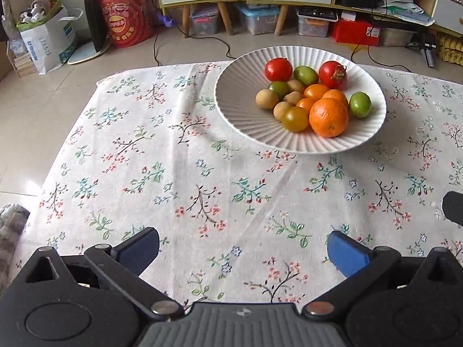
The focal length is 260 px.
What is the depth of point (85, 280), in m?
0.080
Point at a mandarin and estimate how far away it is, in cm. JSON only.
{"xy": [328, 117], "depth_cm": 24.7}
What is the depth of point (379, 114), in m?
0.265
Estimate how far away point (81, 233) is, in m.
0.240
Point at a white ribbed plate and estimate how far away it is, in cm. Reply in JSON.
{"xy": [238, 84], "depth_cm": 32.0}
